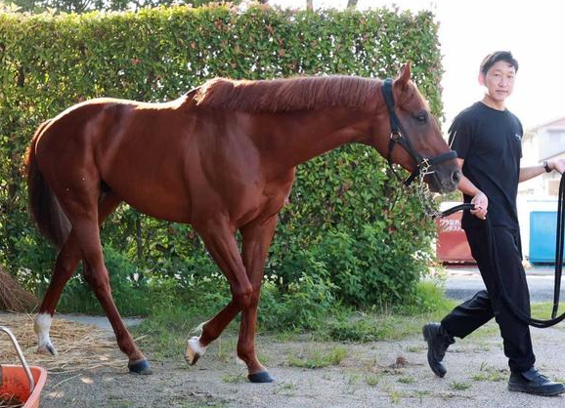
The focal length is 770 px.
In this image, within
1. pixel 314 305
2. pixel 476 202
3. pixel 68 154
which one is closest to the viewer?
pixel 476 202

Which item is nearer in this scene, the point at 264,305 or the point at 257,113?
the point at 257,113

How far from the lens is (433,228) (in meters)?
7.94

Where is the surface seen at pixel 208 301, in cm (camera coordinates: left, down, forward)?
(69, 90, 712)

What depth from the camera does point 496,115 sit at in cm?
472

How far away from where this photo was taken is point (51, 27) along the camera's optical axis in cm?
751

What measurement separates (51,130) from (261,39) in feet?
8.70

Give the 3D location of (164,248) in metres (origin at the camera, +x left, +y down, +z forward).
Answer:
(1.18, 0.44, 7.65)

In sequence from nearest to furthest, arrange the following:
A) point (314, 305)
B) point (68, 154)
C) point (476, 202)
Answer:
1. point (476, 202)
2. point (68, 154)
3. point (314, 305)

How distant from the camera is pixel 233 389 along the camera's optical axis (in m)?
4.46

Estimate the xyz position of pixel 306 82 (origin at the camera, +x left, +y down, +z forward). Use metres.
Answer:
(-0.14, -0.74, 4.63)

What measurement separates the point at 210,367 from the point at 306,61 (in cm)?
347

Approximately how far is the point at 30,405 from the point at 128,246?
4.20 meters

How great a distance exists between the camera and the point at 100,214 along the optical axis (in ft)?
18.8

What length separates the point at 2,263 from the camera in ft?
25.3

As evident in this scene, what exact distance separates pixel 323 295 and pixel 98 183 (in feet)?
8.10

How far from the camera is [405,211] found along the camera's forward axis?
7795 millimetres

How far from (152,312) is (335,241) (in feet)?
6.14

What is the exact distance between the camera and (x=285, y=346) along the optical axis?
604 cm

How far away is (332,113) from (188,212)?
3.82 ft

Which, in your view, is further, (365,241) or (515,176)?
(365,241)

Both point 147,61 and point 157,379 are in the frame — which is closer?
point 157,379

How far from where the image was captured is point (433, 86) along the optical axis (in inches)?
305
